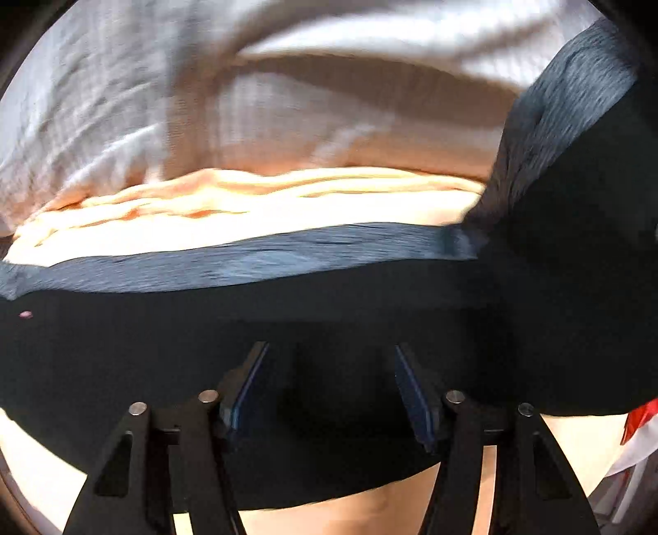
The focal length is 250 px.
closer to viewer point (388, 376) vs point (220, 404):
Point (220, 404)
closer to viewer point (214, 401) vs point (337, 347):
Point (214, 401)
Euclidean distance point (388, 376) to point (211, 340):
88 mm
viewer distance to point (211, 340):
116 mm
sensor-to-point (280, 404) distance:
103 mm
measured depth of point (321, 420):
100 mm
